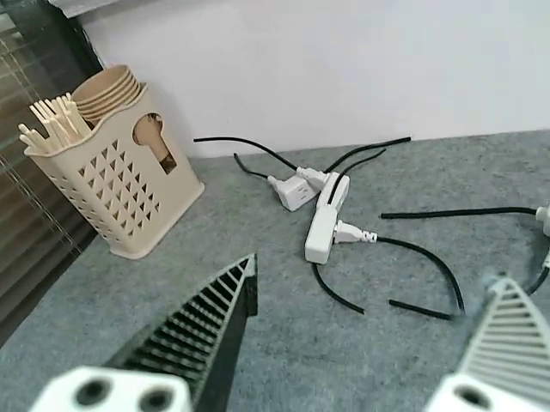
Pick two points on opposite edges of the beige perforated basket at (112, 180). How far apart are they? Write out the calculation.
True span ≈ 15.0 cm
Edges: (92, 131), (156, 243)
Span in pixels = √((156 − 92)² + (243 − 131)²) = 129 px
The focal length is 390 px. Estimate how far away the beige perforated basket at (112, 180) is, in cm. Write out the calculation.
Depth = focal length × true span ÷ span in pixels = 390 × 15.0 ÷ 129 = 45.3 cm
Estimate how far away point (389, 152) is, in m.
0.46
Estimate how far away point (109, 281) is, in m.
0.44
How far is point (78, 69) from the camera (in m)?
0.52
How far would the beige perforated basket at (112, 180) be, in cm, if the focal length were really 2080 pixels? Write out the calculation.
Depth = focal length × true span ÷ span in pixels = 2080 × 15.0 ÷ 129 = 241.9 cm
